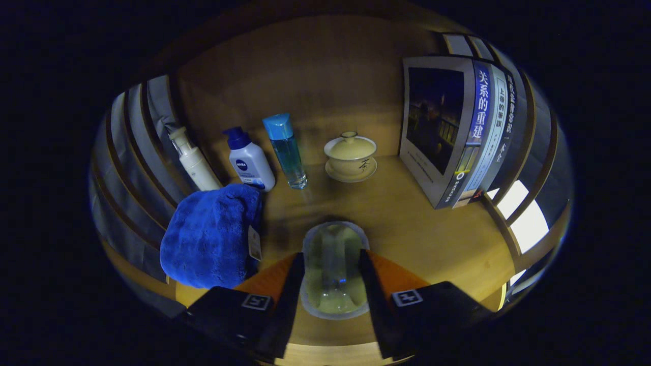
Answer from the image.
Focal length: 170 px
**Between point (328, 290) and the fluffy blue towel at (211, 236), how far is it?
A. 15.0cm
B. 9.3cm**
A

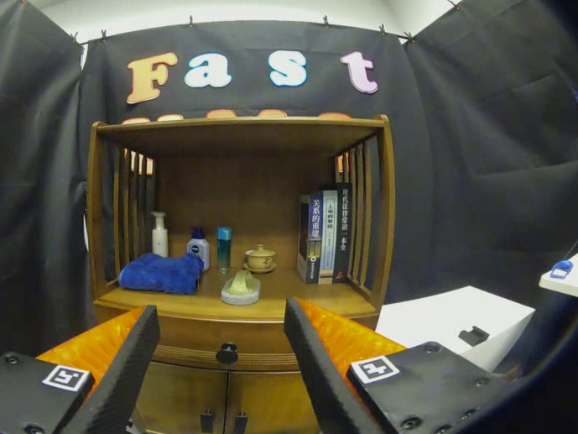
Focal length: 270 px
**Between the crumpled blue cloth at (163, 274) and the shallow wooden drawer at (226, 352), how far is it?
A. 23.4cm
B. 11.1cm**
A

